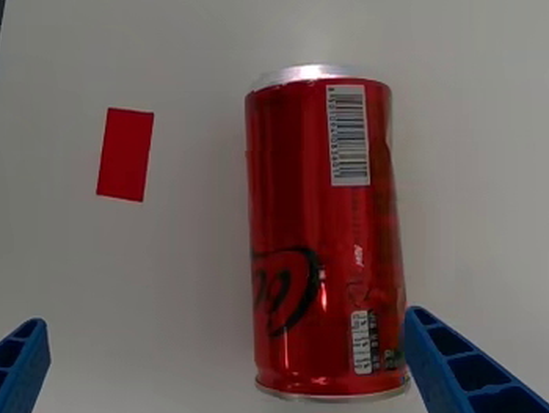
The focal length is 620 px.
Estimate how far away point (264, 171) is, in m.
0.202
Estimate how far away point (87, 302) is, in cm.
23.9
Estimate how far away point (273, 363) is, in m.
0.194
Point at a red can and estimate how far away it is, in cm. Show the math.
Position in the image: (323, 225)
Edge pixels: (318, 64), (333, 399)
Span in the image = sqrt((333 - 318)**2 + (399 - 64)**2) = 335 px
Real span ~ 10.3 cm
Depth = focal length * real span / span in the image = 620 * 10.3 / 335 = 19.1 cm
